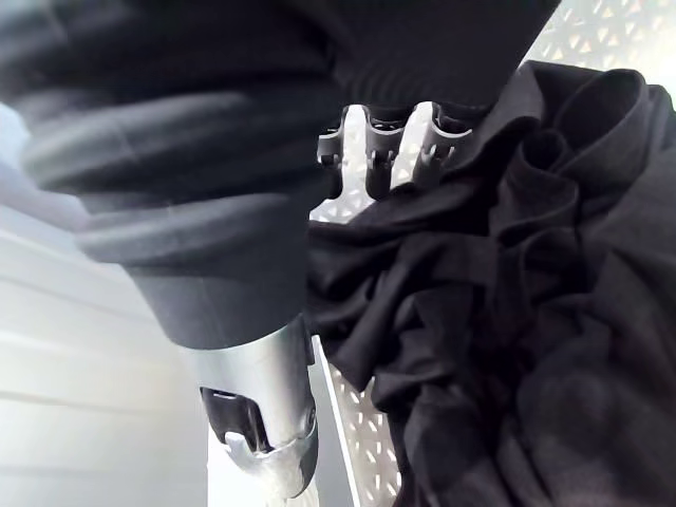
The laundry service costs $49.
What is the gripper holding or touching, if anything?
Possibly the black fabric; it's unclear.
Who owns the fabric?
The photo can't show who owns it.
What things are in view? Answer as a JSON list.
["black fabric", "robot gripper", "perforated light-coloured surface"]
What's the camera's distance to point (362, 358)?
The distance between the lens and point (362, 358) is 15.8 centimetres.
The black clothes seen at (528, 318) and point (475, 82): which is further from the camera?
As for the black clothes seen at (528, 318) and point (475, 82), the farther away is the black clothes seen at (528, 318).
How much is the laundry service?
The laundry service costs $49.
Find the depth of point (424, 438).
Seen from the camera, point (424, 438) lies at a depth of 12.9 centimetres.
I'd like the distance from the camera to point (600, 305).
The range from the camera to point (600, 305) is 11.9 centimetres.
